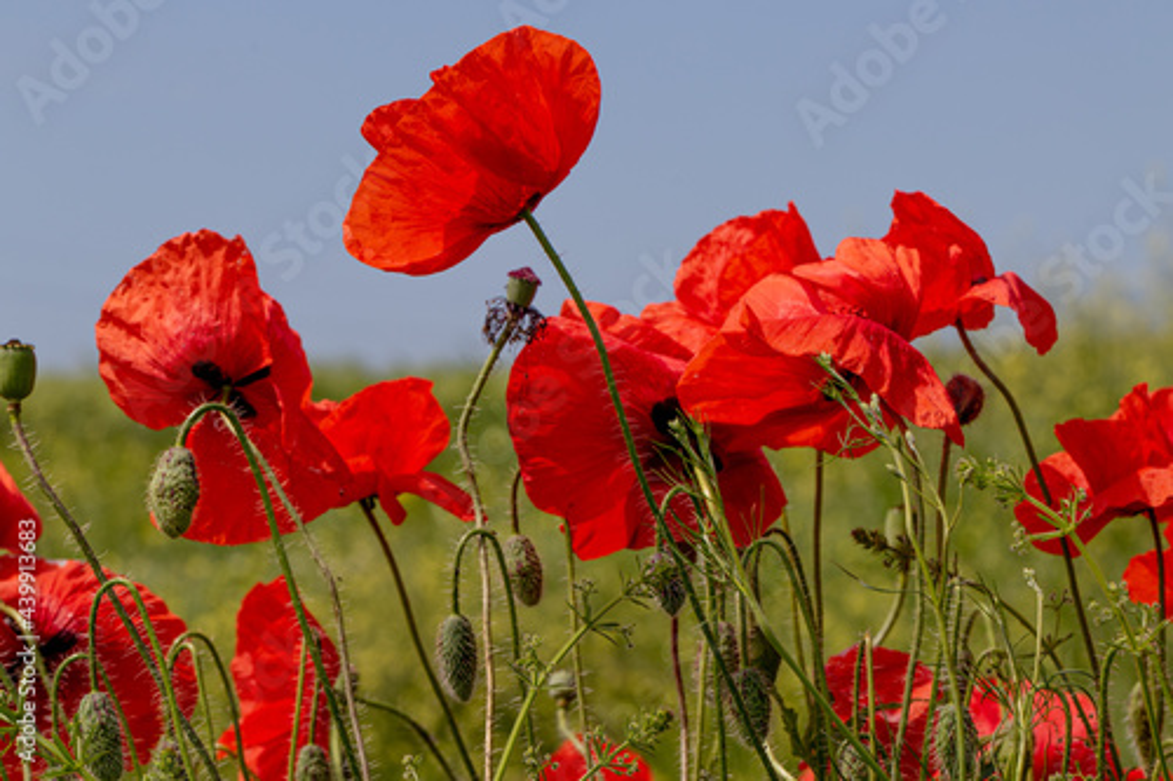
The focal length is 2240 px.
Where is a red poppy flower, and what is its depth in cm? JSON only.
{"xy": [224, 360], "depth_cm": 55.8}
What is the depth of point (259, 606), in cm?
59.7
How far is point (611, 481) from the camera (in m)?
0.554
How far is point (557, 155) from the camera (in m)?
0.515
